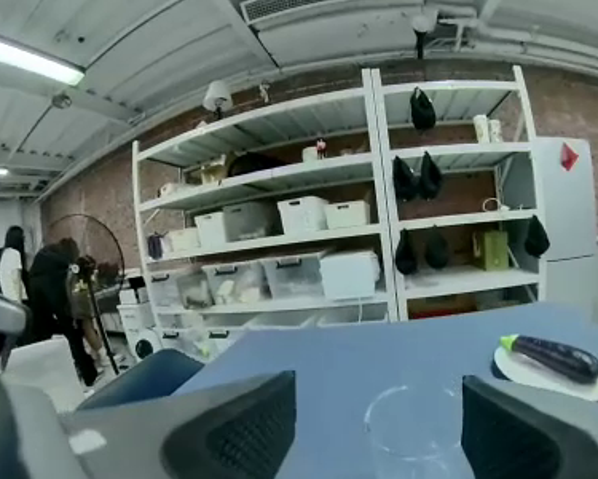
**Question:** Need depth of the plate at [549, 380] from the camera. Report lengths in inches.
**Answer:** 6.3

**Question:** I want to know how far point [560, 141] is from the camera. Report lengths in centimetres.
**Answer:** 91.5

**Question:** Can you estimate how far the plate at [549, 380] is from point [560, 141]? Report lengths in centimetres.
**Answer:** 175.2

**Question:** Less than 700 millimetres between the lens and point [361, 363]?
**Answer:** yes

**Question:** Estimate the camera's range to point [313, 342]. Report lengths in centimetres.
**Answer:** 50.4

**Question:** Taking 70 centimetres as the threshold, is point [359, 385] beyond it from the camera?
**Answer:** no

